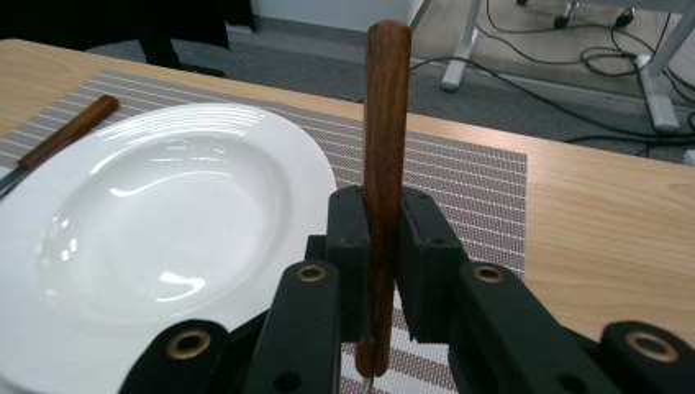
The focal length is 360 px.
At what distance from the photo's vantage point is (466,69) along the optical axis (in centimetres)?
157.7

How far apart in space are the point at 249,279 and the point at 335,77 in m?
1.459

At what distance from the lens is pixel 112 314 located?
196mm

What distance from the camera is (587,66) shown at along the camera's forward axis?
5.213 feet

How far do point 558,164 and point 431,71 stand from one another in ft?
4.638

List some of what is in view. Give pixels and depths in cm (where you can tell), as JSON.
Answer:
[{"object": "wooden-handled utensil", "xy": [386, 130]}, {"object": "white plate", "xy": [164, 238], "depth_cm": 23.4}, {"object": "striped placemat", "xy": [467, 173], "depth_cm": 27.5}]

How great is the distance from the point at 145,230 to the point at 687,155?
1.623m

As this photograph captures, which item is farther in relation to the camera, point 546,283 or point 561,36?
point 561,36

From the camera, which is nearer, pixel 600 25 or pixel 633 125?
pixel 633 125

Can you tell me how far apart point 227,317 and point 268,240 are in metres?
0.059

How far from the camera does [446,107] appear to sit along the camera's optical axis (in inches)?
55.46

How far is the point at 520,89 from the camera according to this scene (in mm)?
1481

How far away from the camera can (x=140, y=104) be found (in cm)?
34.5

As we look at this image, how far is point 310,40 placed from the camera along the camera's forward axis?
1.767m

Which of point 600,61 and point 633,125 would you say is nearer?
point 633,125

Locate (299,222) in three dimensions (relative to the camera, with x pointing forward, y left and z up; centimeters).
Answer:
(21.7, 2.9, -1.6)

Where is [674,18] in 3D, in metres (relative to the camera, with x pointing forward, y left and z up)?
(1.741, -1.604, 0.869)

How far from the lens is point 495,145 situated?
29.7 centimetres
